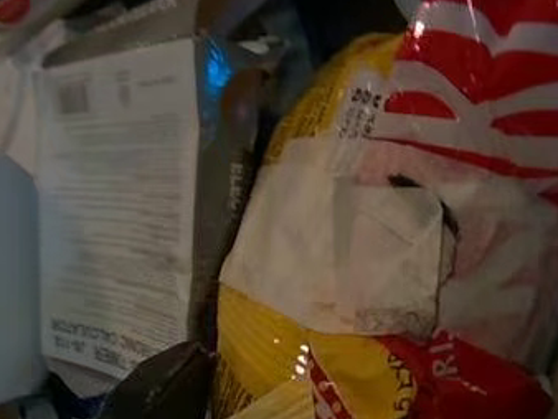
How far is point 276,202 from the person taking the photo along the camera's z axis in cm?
11.1

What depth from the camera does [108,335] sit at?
16.1cm

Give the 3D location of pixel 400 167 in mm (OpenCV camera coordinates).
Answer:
(18, -6, 97)

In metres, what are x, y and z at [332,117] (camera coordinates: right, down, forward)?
(0.009, -0.015, 0.109)

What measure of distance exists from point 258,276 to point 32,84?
0.370 feet

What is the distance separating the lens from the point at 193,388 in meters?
0.097

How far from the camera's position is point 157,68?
14.9 cm

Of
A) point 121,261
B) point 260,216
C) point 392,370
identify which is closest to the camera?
point 392,370

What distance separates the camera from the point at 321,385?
8.7 centimetres

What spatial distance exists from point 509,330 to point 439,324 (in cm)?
1.2

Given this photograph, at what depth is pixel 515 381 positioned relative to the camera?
0.274 feet

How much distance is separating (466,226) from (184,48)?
0.076 metres

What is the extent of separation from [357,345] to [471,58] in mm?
49

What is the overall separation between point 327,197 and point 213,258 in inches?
1.76

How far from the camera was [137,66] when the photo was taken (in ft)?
0.505

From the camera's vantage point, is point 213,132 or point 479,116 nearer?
point 479,116

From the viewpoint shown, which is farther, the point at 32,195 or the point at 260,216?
the point at 32,195

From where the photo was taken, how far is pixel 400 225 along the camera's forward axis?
9.3 centimetres

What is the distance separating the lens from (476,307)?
0.089 metres

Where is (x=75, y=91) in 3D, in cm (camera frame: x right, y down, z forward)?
(-4.9, -2.8, 17.2)

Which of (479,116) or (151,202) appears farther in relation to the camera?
(151,202)

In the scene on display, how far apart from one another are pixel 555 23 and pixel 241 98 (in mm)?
66

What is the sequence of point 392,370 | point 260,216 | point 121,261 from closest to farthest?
point 392,370, point 260,216, point 121,261
